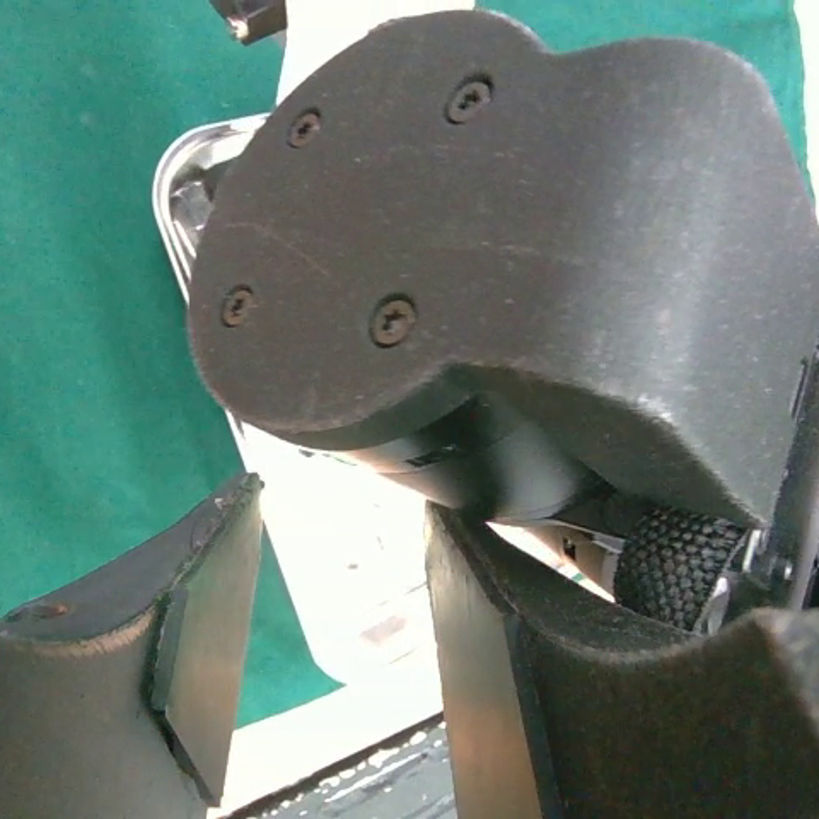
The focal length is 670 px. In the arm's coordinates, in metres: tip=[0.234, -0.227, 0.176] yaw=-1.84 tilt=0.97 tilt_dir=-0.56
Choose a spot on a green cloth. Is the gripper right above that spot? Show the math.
Green cloth: pixel (4, 422)
Spot straight below the gripper: (204, 465)
Gap right in the image ≈ -0.081 m
Gap up in the image ≈ 0.017 m
Image right, in the arm's axes = (cos(yaw), sin(yaw)) = (cos(-1.84), sin(-1.84)) = (-0.266, -0.964)
Image up, in the arm's axes = (-sin(yaw), cos(yaw)) = (0.964, -0.266)
Move = gap right · image right + gap up · image up = -0.081 · (-0.266, -0.964) + 0.017 · (0.964, -0.266) = (0.038, 0.074) m
Goal = tip + move = (0.234, -0.227) + (0.038, 0.074) = (0.272, -0.153) m
Length of the move = √(0.038² + 0.074²) = 0.083 m
Lined up (within 0.02 m)? 0.083 ≥ 0.02, so no
